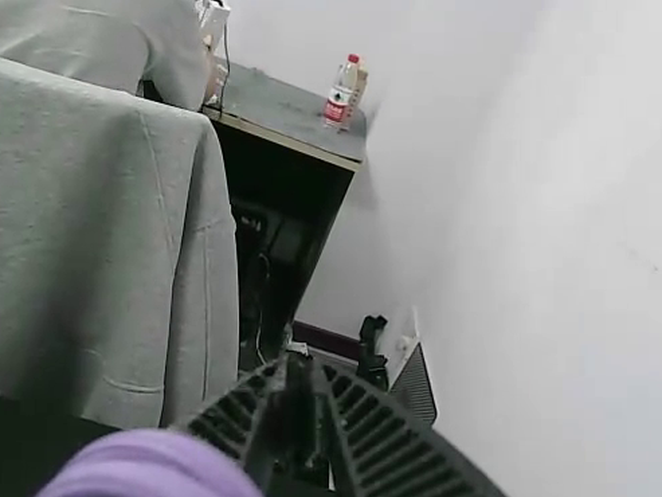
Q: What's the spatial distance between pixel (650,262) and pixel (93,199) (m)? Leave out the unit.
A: 0.685
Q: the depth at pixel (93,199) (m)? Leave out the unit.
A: 0.648
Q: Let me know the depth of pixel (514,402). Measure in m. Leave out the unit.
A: 1.004
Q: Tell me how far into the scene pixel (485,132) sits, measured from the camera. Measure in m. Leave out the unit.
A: 1.534
